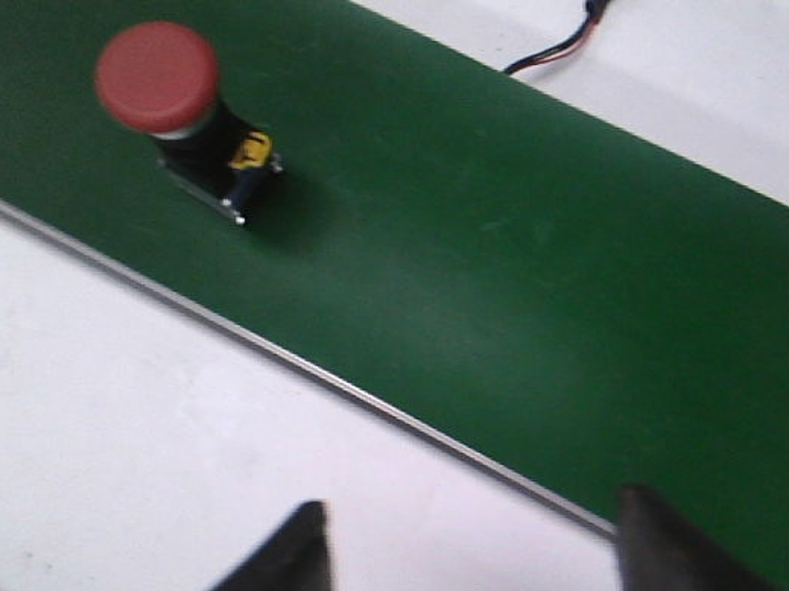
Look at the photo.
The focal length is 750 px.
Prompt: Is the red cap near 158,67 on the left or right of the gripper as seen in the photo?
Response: Left

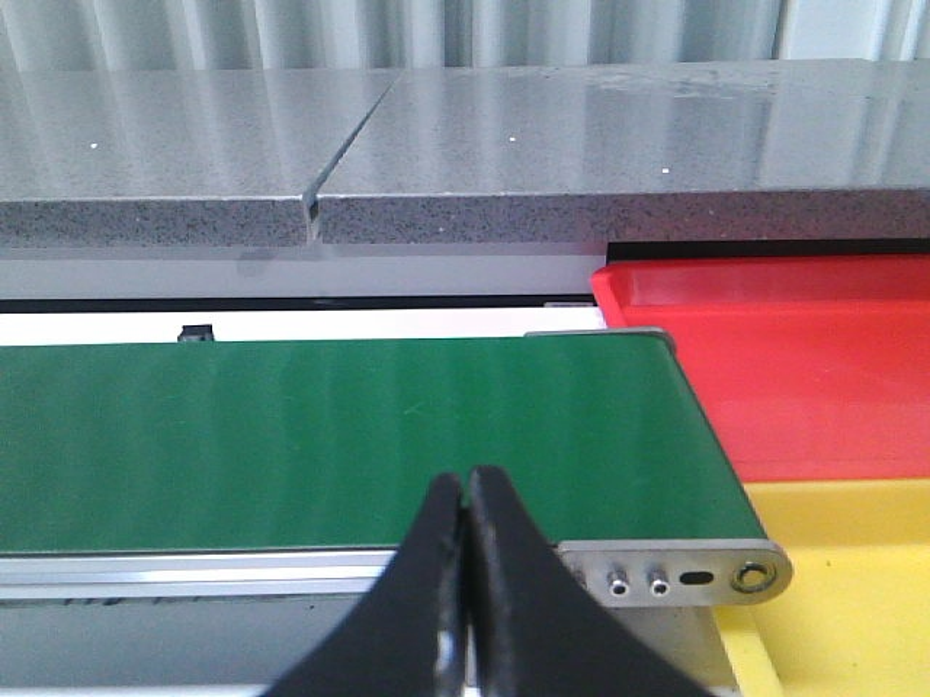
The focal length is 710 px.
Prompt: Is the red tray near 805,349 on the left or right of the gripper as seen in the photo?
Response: Right

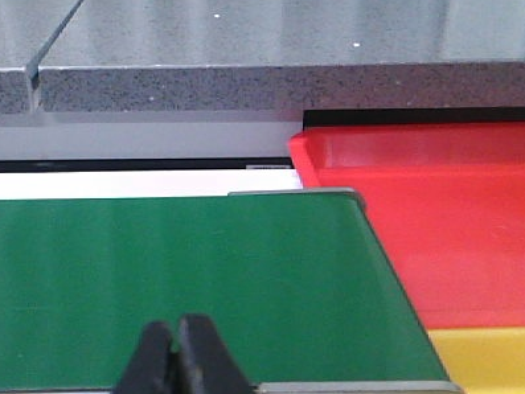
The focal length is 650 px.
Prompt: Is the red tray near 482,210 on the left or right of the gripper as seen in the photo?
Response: Right

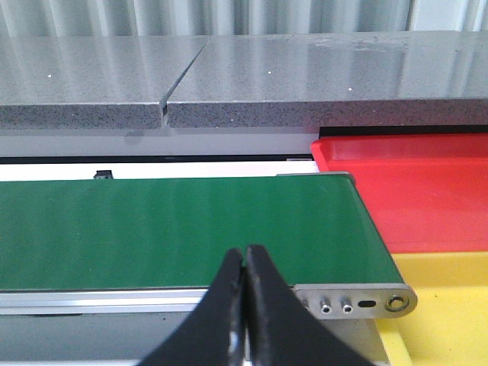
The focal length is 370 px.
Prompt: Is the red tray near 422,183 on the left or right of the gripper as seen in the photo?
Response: Right

